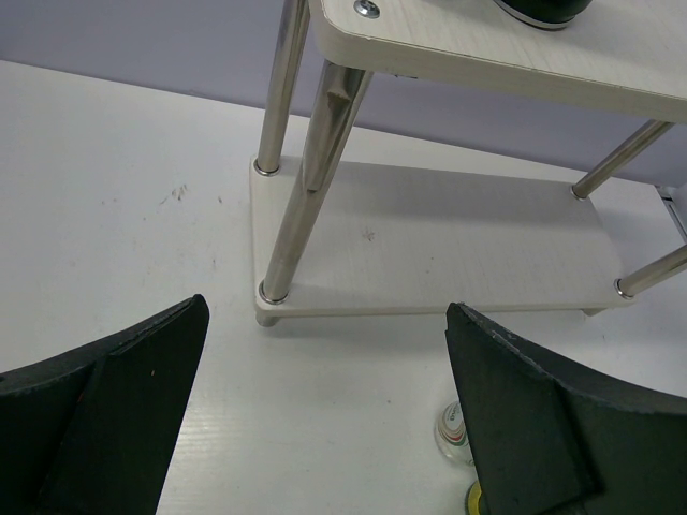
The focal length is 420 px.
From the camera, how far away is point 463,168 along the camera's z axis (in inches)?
26.51

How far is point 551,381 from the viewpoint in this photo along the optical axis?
78mm

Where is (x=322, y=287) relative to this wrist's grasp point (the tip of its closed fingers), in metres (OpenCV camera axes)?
(-0.014, 0.009, 0.278)

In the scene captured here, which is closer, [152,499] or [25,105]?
[152,499]

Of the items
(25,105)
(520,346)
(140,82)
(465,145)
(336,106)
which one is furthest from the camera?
(465,145)

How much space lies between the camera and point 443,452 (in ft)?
1.46

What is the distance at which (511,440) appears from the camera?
9.2 cm

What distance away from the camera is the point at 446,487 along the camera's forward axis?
16.82 inches

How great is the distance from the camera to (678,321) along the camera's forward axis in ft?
2.10

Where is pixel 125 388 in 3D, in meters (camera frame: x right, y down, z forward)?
(-0.049, 0.029, 0.095)

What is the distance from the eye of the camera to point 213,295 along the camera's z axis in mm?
459

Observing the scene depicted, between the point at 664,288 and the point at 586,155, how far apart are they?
0.26 metres

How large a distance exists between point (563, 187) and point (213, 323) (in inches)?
20.77

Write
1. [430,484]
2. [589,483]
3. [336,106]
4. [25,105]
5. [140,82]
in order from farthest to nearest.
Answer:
[140,82]
[25,105]
[430,484]
[336,106]
[589,483]

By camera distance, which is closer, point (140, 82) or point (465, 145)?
point (140, 82)

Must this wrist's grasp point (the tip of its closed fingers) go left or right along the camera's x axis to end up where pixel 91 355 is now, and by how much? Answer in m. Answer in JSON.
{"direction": "left", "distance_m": 0.049}

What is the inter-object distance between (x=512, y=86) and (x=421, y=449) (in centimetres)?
37.0

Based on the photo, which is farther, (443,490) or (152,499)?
(443,490)

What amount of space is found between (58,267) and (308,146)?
13.29 inches

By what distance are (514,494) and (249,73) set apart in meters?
0.59

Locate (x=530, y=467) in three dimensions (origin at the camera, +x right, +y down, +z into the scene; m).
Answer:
(0.038, 0.041, 0.083)

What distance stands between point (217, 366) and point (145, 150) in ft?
0.96

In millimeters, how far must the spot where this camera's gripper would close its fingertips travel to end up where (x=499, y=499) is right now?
77

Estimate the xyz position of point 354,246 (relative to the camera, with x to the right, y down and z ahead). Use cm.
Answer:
(1.4, -1.5, 46.4)

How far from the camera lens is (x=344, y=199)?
1.616 ft

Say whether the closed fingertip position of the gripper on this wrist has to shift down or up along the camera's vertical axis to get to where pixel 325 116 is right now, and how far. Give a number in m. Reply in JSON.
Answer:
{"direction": "up", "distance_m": 0.093}

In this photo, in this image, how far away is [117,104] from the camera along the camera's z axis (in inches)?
21.65
